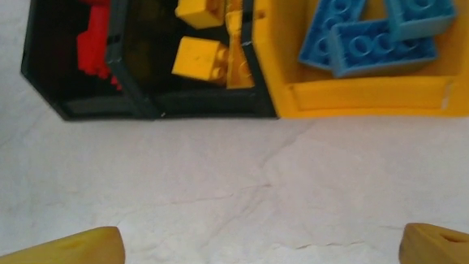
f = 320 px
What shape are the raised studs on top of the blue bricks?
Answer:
Round
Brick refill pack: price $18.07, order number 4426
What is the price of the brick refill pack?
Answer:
$18.07
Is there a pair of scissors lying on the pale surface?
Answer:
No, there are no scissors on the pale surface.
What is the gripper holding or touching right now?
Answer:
The gripper isn't holding or touching anything.
How far are the tips of the gripper jaws from the orange-yellow bin at <365, 97>? Answer in a sentence.
Answer:
The distance separating the orange-yellow bin at <365, 97> from the fingertips is 13.7 centimeters.
